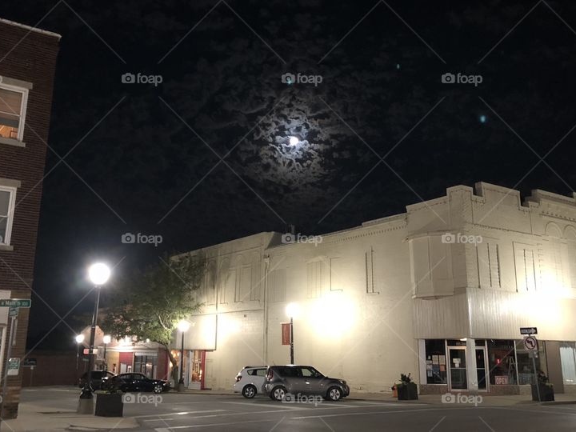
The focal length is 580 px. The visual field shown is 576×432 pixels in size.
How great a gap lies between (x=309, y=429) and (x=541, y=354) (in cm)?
2124

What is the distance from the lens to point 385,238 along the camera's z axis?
33.6 meters

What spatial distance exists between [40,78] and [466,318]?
21793 millimetres

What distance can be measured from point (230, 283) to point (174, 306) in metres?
4.44

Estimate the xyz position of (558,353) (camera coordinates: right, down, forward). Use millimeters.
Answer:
(15014, 7631, 32353)

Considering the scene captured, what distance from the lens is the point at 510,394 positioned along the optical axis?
29.2 metres

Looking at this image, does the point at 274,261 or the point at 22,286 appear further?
the point at 274,261

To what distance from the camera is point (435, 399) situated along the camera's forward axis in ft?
89.9

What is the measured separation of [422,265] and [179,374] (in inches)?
852

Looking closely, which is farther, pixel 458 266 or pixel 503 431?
pixel 458 266

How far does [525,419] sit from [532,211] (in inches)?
722

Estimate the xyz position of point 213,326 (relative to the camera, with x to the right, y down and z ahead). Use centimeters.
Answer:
(-571, 846, 4436)

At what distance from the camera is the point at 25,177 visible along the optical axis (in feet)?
60.1

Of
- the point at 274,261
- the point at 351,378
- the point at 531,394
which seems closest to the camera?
the point at 531,394

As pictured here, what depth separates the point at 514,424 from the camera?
16142 millimetres

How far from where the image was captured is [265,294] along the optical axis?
40.4 metres

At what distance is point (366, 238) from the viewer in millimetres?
34606

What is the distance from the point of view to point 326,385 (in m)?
27.3

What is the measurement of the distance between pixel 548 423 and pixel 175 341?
35.1 meters

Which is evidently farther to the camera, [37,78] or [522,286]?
[522,286]

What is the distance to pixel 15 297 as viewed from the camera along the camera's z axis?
17.6 meters

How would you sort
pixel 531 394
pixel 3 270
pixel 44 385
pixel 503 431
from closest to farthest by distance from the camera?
pixel 503 431
pixel 3 270
pixel 531 394
pixel 44 385

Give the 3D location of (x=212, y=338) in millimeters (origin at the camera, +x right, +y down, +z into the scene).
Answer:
(-5742, 9334, 44140)
